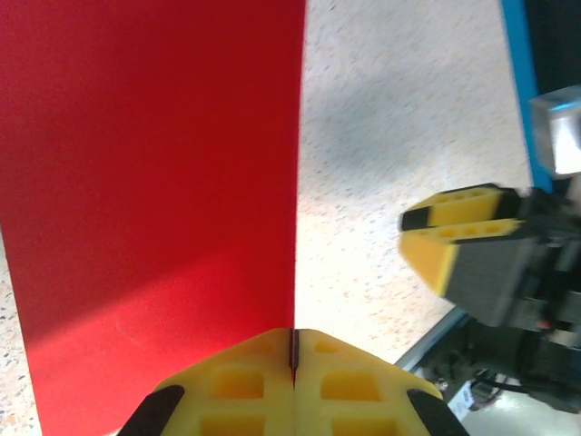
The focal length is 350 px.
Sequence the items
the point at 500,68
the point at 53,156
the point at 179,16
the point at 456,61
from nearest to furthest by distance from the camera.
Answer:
1. the point at 53,156
2. the point at 179,16
3. the point at 456,61
4. the point at 500,68

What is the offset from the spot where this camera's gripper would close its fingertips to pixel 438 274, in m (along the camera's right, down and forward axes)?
(0.083, -0.002, 0.107)

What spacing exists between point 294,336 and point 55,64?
0.21 metres

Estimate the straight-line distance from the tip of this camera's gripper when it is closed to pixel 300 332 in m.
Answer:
0.01

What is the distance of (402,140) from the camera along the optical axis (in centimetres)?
37.8

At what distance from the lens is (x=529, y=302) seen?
19.3cm

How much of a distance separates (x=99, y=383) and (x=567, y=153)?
11.91 inches

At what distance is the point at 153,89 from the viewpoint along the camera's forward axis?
0.22 m

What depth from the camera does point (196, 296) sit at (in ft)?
0.80

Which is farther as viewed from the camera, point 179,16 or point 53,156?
point 179,16

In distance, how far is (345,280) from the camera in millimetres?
337

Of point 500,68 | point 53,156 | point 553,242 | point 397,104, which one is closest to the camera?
point 553,242

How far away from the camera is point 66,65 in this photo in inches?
7.80

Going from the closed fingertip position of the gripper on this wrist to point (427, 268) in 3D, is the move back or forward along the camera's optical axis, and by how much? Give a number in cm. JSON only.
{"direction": "forward", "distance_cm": 11.4}

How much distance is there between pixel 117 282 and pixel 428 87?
1.223 feet

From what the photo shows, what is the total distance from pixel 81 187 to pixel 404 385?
21.0 cm

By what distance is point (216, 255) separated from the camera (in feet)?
0.81

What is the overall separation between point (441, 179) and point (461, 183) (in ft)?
0.14

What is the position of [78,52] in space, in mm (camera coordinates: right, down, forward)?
(-121, -94, 200)

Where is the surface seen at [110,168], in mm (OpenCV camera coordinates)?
(-110, -30, 214)

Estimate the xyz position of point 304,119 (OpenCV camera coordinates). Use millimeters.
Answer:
(12, -85, 308)

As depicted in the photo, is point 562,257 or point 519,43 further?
point 519,43

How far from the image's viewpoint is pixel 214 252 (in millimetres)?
247

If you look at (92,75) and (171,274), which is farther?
(171,274)

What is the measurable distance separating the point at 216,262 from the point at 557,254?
20.2 centimetres

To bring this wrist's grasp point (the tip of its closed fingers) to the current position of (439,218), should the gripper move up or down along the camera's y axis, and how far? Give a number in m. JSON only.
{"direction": "up", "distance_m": 0.034}

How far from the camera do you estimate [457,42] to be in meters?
0.43
